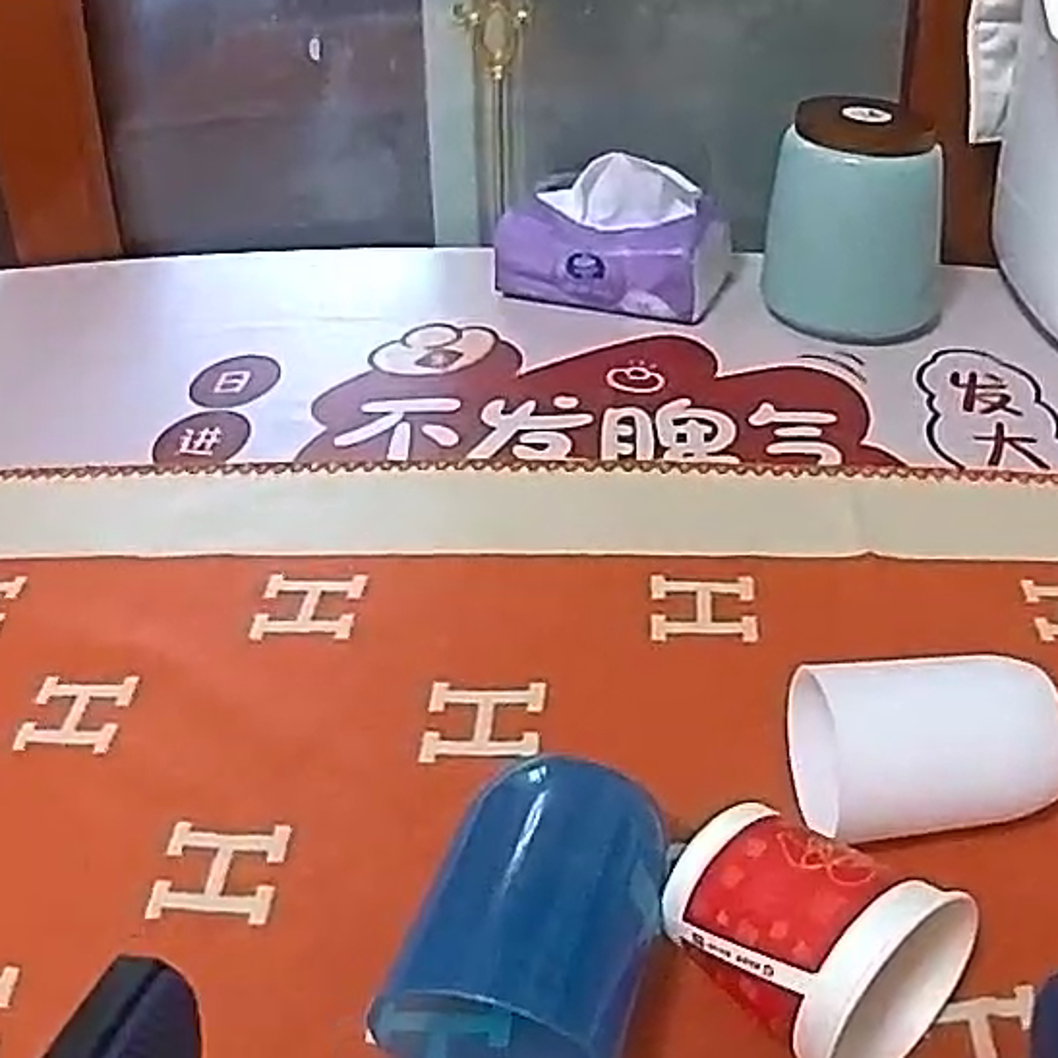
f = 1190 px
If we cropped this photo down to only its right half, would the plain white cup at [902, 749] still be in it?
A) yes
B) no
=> A
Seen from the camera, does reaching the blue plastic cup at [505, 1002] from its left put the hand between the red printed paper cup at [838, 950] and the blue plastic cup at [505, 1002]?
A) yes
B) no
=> B
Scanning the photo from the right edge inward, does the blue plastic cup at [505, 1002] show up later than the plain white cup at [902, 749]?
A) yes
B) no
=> A
